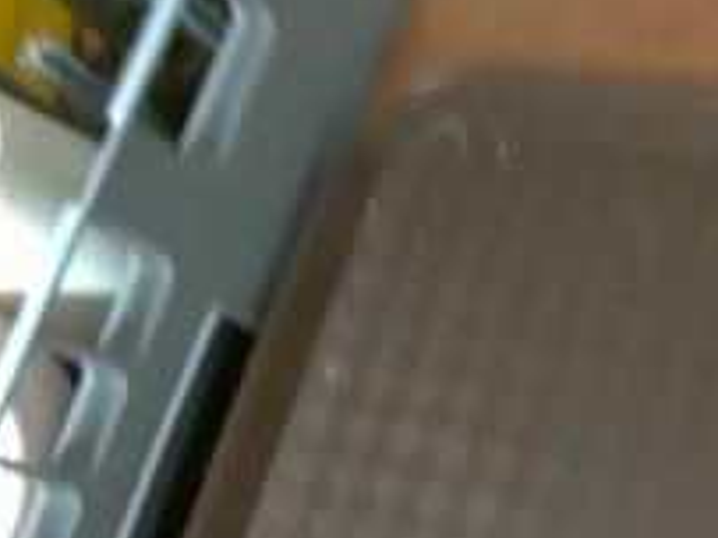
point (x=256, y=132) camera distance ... 16 inches
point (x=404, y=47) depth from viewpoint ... 18 inches
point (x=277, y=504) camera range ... 16 inches
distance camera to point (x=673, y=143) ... 15 inches
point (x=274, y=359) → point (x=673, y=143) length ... 6 inches
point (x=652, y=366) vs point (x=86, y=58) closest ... Point (x=652, y=366)
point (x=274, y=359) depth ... 17 inches
